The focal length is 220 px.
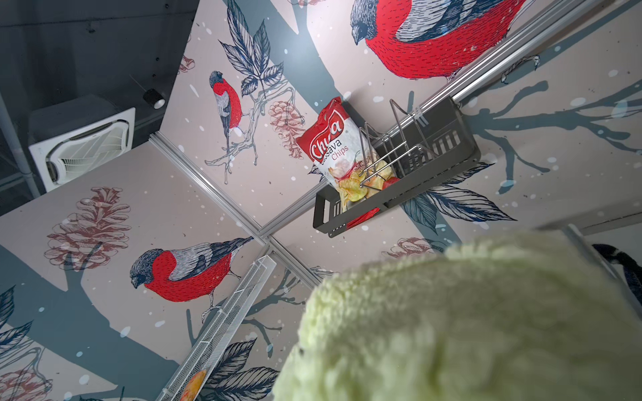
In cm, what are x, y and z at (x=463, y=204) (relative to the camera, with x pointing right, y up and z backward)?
(38.6, -1.6, -61.6)

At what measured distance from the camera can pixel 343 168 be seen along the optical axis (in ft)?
1.66

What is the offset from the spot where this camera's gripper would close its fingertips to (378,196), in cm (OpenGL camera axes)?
(11.6, 5.4, -37.5)

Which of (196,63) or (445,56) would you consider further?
(196,63)

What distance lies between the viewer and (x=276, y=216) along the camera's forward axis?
0.89 m

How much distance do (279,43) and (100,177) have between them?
2.211ft

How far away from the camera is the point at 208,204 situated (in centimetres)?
88.4

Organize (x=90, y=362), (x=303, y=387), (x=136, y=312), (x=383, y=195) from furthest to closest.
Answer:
(x=136, y=312), (x=90, y=362), (x=383, y=195), (x=303, y=387)

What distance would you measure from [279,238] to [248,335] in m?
0.35

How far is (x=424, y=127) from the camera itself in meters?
0.47

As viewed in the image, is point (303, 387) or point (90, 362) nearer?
point (303, 387)

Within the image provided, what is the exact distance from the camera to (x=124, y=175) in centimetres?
74.1

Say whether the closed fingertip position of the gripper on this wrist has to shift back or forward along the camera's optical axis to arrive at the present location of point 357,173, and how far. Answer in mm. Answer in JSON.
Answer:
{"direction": "forward", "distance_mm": 410}

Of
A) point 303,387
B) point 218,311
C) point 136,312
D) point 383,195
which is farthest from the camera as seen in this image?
point 218,311

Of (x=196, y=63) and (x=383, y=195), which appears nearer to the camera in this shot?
(x=383, y=195)

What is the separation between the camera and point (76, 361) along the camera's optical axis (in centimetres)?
53.8

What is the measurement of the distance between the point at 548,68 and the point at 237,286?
97.3 cm

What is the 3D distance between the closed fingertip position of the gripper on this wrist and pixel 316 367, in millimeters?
26

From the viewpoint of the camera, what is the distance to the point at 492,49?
1.274 feet

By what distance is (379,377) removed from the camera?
66 mm

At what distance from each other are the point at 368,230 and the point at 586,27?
62.0 centimetres

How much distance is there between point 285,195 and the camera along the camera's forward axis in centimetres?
82.0

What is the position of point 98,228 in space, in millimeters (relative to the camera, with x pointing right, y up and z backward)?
(-652, -82, -654)

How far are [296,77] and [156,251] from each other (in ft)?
2.18

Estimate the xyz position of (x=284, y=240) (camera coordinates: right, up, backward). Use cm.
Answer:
(-16.6, -17.1, -97.8)

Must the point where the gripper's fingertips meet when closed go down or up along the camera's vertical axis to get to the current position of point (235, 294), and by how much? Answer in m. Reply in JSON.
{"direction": "down", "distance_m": 0.262}

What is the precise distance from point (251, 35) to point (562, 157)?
0.75 m
